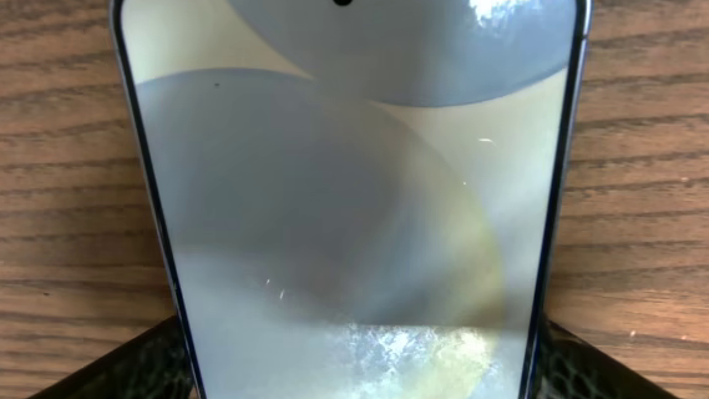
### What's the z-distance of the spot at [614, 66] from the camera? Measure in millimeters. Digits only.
71

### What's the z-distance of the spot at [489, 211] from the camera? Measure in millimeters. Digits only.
72

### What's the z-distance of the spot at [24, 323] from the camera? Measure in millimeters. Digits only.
99

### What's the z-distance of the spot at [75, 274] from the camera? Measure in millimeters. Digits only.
93

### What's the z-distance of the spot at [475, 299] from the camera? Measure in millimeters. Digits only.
80

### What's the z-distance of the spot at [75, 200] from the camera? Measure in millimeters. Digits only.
85

